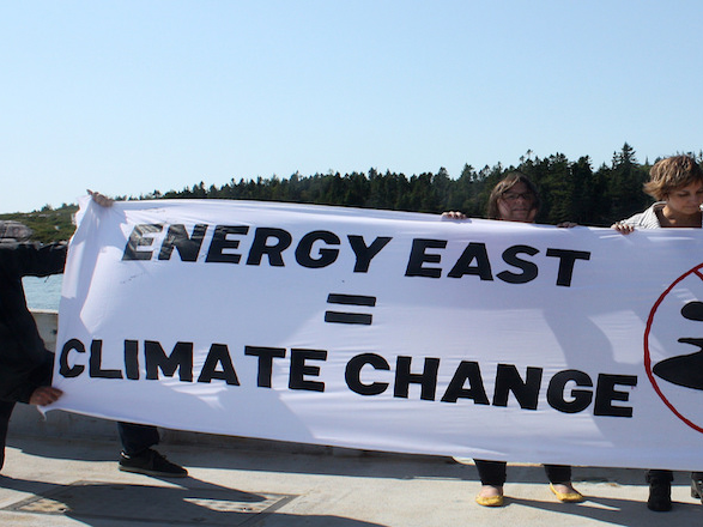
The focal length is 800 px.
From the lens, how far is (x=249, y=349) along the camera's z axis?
4.16 meters

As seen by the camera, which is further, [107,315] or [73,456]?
[73,456]

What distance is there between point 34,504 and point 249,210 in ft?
6.24

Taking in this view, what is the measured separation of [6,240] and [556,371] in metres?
3.33

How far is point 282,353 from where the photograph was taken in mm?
4126

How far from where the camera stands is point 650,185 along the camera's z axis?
4183mm

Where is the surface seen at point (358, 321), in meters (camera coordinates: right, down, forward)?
(0.04, 0.30, 4.11)

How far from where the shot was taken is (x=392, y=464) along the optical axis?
488cm

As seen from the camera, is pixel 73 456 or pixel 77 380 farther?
pixel 73 456

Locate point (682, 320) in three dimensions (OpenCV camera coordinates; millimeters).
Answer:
(1617, 278, 3862)

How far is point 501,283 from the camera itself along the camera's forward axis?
4059 millimetres

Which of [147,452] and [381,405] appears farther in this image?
[147,452]

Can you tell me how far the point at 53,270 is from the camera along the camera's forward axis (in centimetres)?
472

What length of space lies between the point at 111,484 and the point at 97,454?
26.9 inches

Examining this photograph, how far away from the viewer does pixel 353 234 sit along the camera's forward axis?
4276mm

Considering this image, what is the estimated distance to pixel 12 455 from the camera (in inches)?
202

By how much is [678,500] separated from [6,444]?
4.16m

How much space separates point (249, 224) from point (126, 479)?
1650mm

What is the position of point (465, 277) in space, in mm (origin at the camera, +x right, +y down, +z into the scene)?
(586, 71, 4101)

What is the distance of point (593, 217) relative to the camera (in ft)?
230

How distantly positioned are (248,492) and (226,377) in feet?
2.37
